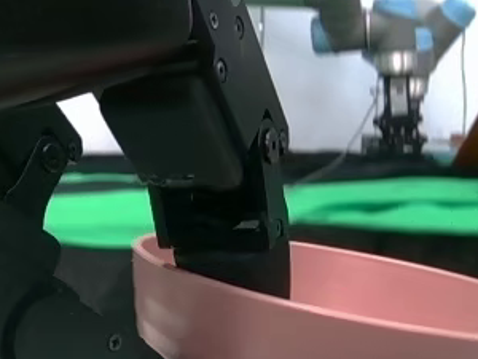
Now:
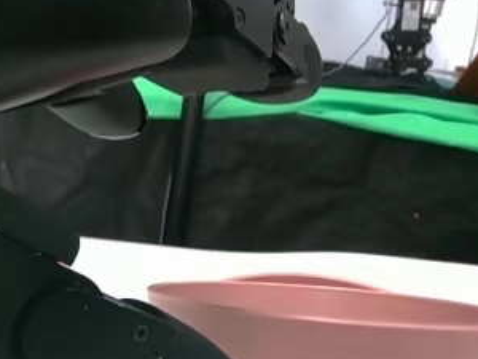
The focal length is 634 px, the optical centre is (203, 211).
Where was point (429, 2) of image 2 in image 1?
[414, 82]
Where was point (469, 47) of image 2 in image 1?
[460, 113]
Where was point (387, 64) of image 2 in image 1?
[382, 144]
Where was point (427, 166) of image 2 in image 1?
[441, 256]
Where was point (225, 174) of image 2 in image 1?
hidden
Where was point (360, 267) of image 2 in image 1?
out of view
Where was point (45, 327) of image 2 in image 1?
on the gripper
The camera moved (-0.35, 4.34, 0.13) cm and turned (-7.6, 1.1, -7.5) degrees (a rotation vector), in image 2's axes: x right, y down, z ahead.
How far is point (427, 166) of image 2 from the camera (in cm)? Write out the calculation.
Same point in image 1: (441, 256)
Lens distortion: small
Corrected for the turn = (441, 256) rotated by (7.6, -1.1, 7.5) degrees = (424, 202)
Shift in y = 202 - 166 = 36 px
Pixels from centre = 202 - 211 = -9 px
Depth = (focal length * move down - pixels from centre * move ahead) / shift = (634 * 4.34 - (-9) * 0.13) / 36 = (2751.56 - (-1.17)) / 36 = 2752.73 / 36 = 76.5 cm
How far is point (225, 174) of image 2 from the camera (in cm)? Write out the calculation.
Same point in image 1: hidden, so can't triangulate
Depth by eye ~ 75.7 cm
